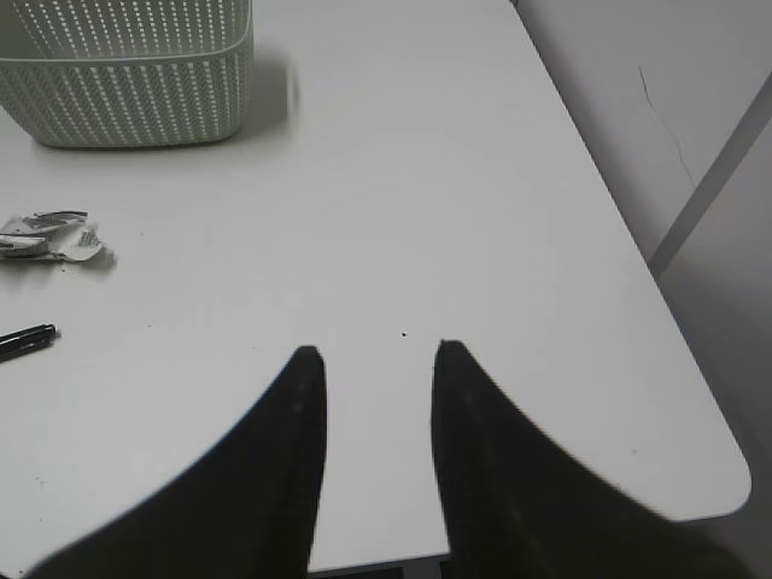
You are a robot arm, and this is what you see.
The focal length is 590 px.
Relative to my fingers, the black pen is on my left.
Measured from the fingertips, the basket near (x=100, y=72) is 39.7 cm away.
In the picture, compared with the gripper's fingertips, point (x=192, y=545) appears lower.
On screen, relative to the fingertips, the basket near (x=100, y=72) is higher.
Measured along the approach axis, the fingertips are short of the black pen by 22.2 cm.
